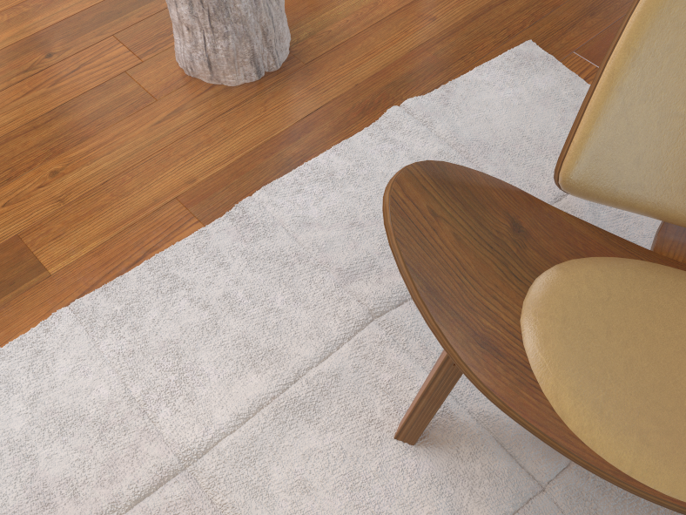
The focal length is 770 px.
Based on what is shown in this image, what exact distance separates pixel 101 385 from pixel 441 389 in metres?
0.64

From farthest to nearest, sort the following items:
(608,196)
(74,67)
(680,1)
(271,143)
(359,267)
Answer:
(74,67), (271,143), (359,267), (608,196), (680,1)

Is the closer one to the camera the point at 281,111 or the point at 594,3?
the point at 281,111

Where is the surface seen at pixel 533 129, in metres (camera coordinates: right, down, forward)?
(0.45, -0.30, 1.80)

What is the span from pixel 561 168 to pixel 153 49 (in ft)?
3.98

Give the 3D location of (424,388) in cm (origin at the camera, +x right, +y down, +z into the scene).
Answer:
(13, 21, 124)

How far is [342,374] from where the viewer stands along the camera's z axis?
143cm

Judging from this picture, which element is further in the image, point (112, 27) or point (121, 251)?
point (112, 27)

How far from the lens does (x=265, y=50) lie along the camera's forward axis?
1901mm

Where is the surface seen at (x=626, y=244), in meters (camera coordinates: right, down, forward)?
(0.47, -0.02, 1.27)

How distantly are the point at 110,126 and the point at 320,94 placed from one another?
50cm

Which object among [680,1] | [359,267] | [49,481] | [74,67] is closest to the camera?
[680,1]

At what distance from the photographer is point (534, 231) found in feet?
3.88

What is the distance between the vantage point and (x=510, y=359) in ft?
3.30

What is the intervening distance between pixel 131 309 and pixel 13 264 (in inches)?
11.3

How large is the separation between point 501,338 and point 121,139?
3.76ft

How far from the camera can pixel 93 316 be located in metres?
1.53

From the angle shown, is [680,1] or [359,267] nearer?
[680,1]

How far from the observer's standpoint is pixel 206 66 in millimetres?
1882

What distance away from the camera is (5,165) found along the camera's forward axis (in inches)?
70.2

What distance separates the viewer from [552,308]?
107 centimetres

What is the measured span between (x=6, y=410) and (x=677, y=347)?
1147 millimetres

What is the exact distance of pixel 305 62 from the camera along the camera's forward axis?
6.45 feet
